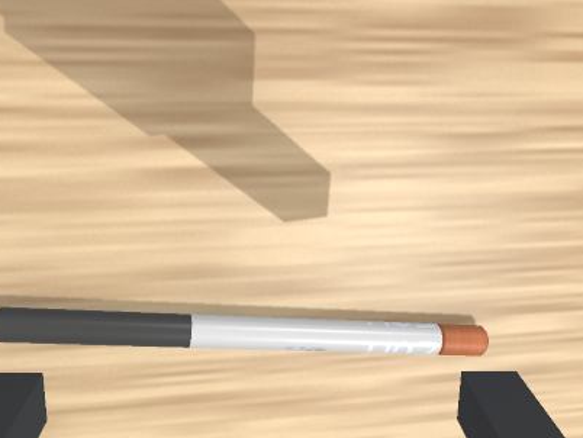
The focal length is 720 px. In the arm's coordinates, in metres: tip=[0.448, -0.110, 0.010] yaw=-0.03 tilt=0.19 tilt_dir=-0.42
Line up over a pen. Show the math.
Pen: pixel (216, 331)
Spot straight below the gripper: (221, 291)
Gap right in the picture ≈ -0.003 m
Gap up in the picture ≈ -0.007 m
Picture right, in the arm's axes = (cos(yaw), sin(yaw)) = (cos(-0.03), sin(-0.03)) = (1.000, -0.030)
Picture up, in the arm's axes = (-sin(yaw), cos(yaw)) = (0.030, 1.000)
Move = gap right × picture right + gap up × picture up = -0.003 × (1.000, -0.030) + (-0.007) × (0.030, 1.000) = (-0.003, -0.007) m
New position = tip + move = (0.448, -0.110) + (-0.003, -0.007) = (0.445, -0.117) m
Distance to move = √((-0.003)² + (-0.007)²) = 0.008 m
Already lined up (within 0.02 m)? 0.008 < 0.02, so yes
